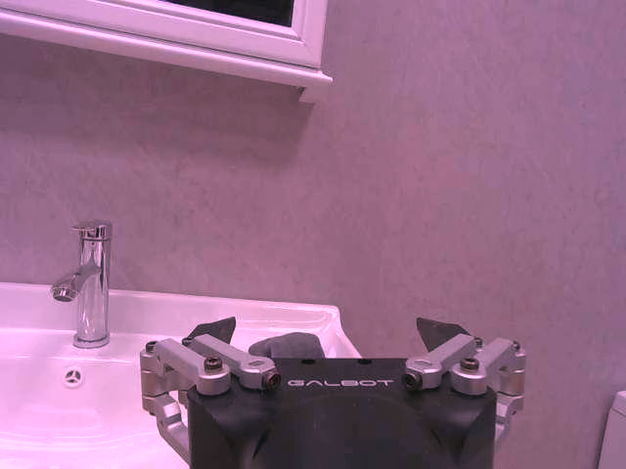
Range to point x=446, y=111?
28.9 in
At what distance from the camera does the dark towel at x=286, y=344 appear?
21.6 in
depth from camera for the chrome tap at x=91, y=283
22.1 in
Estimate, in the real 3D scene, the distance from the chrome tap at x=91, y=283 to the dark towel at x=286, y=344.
11.9 in
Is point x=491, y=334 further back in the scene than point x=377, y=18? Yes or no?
Yes
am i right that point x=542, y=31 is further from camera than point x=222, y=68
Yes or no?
Yes
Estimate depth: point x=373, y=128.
28.0 in
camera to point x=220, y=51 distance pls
21.5 in
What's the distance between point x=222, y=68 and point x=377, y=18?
12.7 in
